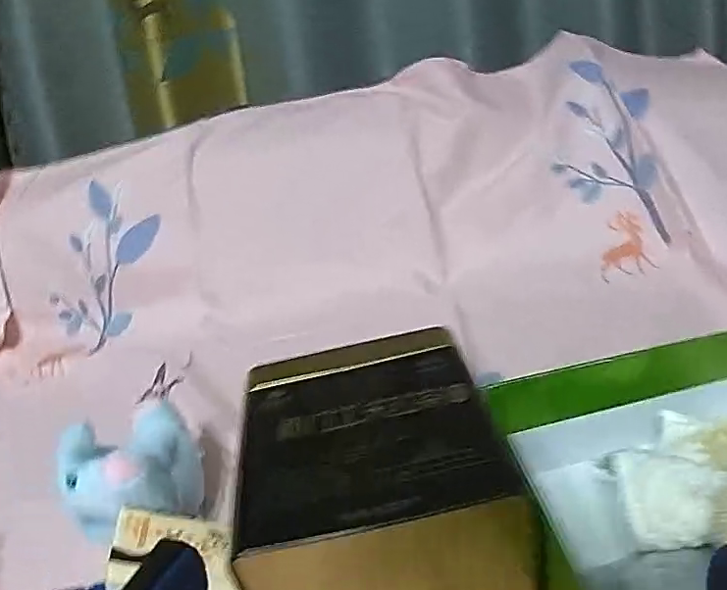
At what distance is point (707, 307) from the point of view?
1.507 ft

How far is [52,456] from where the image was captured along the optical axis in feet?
1.485

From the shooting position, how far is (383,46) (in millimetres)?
999

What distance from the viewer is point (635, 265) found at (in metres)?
0.528

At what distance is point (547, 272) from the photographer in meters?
0.555

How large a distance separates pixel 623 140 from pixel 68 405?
604 millimetres

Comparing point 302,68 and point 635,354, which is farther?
point 302,68

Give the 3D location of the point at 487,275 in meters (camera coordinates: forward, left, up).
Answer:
(0.578, -0.119, 0.019)

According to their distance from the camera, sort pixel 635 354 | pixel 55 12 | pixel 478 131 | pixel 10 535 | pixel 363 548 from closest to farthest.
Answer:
1. pixel 363 548
2. pixel 635 354
3. pixel 10 535
4. pixel 478 131
5. pixel 55 12

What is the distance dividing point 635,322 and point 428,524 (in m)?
0.332

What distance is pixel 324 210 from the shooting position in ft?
2.036

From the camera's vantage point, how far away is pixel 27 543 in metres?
0.361

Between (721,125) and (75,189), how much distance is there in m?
0.734

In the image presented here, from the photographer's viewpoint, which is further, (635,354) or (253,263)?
(253,263)

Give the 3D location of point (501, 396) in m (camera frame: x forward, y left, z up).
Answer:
(0.308, -0.072, -0.053)

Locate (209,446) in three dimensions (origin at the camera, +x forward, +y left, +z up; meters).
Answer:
(0.418, 0.114, -0.106)

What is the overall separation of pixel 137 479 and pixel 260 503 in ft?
0.379

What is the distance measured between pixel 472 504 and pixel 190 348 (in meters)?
0.417

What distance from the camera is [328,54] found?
990mm

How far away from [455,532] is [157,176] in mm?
554

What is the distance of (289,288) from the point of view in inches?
24.13

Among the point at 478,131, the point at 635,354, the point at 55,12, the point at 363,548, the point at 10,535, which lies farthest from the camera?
the point at 55,12

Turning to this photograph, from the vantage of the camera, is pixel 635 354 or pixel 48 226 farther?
pixel 48 226
